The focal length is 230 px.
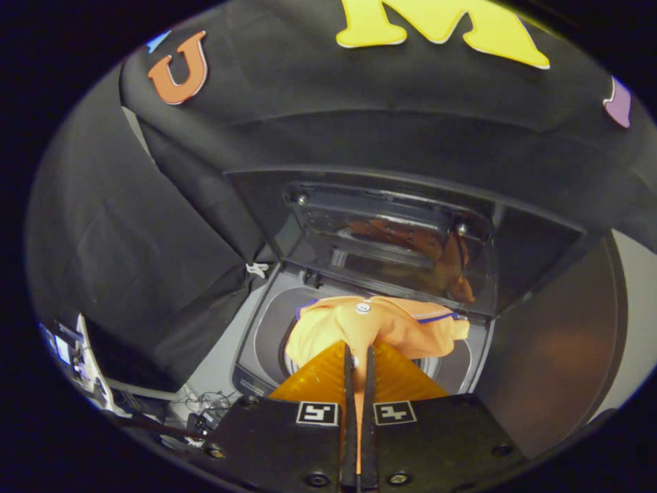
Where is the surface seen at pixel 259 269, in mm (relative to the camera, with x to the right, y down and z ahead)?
(-399, 147, 1242)

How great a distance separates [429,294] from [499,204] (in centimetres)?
17.7

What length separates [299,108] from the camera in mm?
406

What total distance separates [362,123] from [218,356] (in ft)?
4.604

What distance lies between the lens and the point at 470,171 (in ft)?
1.253

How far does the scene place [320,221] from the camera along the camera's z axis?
9.30 inches

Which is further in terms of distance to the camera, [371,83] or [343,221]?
[371,83]

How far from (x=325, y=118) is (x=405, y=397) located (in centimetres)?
52.0

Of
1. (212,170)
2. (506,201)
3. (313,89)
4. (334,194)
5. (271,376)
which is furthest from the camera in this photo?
(212,170)

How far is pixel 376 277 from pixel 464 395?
0.235 m

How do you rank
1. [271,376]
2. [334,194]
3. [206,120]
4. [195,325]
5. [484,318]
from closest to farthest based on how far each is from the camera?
[334,194], [484,318], [271,376], [206,120], [195,325]

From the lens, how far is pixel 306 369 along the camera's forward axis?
0.099m

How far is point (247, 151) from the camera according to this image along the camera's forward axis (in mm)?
582

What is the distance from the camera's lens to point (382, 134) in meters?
0.401

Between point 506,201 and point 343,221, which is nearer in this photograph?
point 506,201

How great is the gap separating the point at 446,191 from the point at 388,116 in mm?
327

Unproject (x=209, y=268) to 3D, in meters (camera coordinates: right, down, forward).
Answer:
(-0.620, 0.125, 1.042)

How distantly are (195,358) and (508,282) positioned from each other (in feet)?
5.053

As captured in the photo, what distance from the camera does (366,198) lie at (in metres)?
0.180

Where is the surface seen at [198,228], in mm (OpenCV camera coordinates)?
(-596, -96, 895)

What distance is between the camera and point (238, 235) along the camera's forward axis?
1068 mm

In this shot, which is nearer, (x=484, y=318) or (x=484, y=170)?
(x=484, y=318)

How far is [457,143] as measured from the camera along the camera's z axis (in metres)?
0.344
